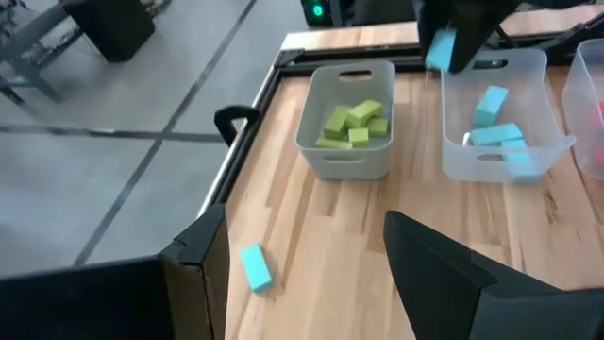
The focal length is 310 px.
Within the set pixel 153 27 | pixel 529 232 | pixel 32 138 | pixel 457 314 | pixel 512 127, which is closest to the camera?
pixel 457 314

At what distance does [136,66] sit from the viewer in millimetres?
2874

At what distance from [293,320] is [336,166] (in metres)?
0.214

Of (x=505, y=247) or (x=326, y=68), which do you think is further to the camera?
(x=326, y=68)

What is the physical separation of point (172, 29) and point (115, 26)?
1.795 ft

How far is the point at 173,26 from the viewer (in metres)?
3.241

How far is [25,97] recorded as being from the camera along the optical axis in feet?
9.870

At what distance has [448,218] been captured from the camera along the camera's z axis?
0.403m

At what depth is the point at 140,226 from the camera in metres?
1.667

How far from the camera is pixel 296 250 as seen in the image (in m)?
0.426

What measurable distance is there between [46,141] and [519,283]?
319.4cm

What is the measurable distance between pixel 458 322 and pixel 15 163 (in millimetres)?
3215

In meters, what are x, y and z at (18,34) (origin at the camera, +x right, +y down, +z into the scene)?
(-2.483, -1.200, 2.638)

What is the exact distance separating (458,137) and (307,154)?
0.241 meters

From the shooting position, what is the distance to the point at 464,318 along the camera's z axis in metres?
0.065

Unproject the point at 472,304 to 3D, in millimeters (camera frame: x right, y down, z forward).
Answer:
(35, 27, 63)

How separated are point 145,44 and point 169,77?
2.914ft

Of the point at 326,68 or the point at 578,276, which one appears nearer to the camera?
the point at 578,276

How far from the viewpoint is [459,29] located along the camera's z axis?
26.5 centimetres

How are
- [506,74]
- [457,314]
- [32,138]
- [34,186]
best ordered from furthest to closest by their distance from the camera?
[32,138], [34,186], [506,74], [457,314]

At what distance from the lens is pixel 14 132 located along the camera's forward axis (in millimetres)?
2635

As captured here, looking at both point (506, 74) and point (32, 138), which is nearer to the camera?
point (506, 74)

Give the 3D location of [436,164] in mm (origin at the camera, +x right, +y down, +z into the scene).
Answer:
(199, -12, 458)
